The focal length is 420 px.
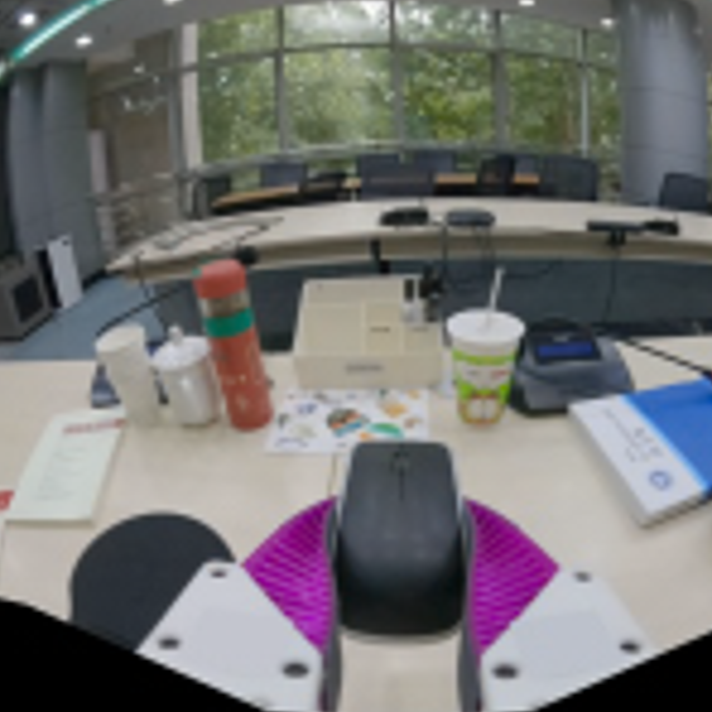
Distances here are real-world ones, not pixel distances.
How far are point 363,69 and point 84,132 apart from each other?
3575 millimetres

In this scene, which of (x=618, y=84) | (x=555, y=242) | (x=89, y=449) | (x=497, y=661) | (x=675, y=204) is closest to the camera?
(x=497, y=661)

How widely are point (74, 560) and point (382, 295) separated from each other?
0.60 m

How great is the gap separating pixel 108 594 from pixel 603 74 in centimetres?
633.5

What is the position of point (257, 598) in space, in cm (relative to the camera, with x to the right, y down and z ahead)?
(-2.6, 5.9, 8.9)

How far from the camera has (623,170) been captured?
327.8cm

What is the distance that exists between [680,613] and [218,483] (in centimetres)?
51.9

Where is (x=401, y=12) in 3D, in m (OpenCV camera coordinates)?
(0.409, -4.050, 3.696)

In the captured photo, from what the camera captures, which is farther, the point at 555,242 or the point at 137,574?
the point at 555,242

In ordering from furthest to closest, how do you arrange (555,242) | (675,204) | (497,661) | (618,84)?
(618,84) → (675,204) → (555,242) → (497,661)

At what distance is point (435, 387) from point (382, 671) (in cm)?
42.0

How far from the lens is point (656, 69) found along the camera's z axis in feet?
7.72

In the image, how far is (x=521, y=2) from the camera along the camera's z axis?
3184 mm

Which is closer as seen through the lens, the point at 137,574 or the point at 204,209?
the point at 137,574

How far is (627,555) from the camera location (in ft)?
1.02

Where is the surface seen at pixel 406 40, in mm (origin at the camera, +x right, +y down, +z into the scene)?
(489, -3710, 3913)

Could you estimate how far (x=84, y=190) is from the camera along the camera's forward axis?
13.339ft

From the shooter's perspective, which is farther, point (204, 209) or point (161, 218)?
point (161, 218)

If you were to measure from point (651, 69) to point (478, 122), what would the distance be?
7.761 feet

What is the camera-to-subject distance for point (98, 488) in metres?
0.45

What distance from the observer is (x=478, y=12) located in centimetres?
362.0

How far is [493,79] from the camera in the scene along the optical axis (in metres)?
4.14

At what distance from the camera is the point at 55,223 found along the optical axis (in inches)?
143.27
